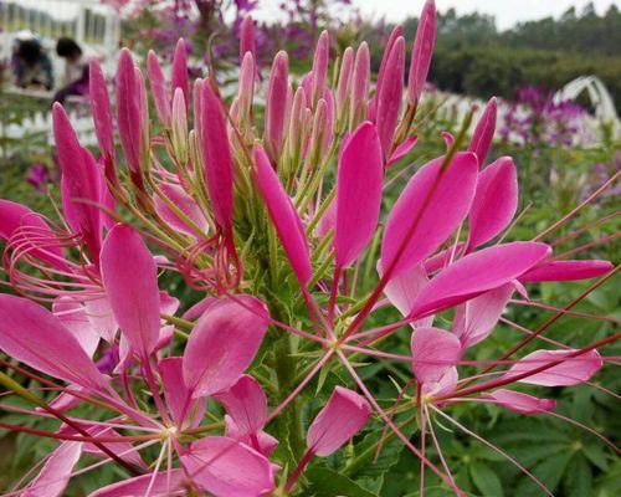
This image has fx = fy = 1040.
What is the distance between the camera and the pink flower bud at (216,157)? A rough figure will do.

174 mm

What's the camera depth reading for the pink petal at (78,183)? A rough figure will do.

186 mm

How far is the flower bud at (390,97) from where the picture was taken? A rough figure will do.

201 mm

please estimate depth for pixel (473,311)
A rough figure will do.

200 mm

What's the 3D distance the pink flower bud at (216,157) to the pink petal at (78,183)? A rough figure will do.

29 mm

